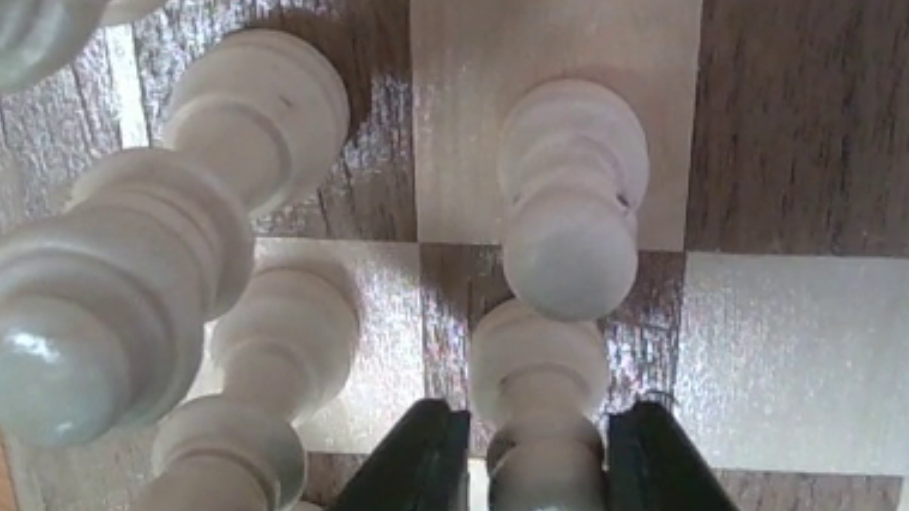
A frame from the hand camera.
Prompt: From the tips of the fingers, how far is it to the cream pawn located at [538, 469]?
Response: 0.009 meters

